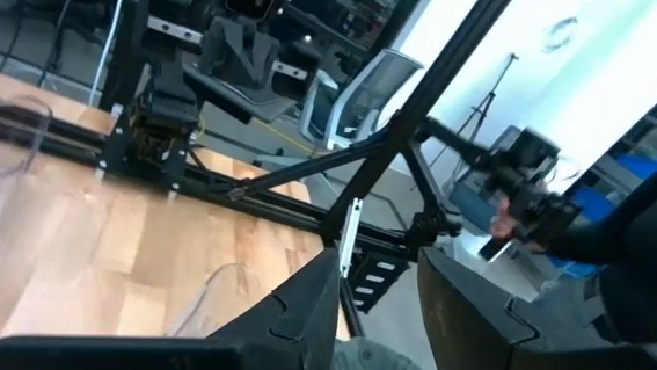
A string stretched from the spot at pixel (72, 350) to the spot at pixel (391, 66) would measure 2.38 m.
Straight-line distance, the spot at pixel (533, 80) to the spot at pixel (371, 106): 1.46 m.
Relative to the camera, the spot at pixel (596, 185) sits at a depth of 3.26 m.
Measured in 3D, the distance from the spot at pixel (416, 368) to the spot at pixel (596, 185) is 3.73 m.
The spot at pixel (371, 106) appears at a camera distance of 2.36 m.
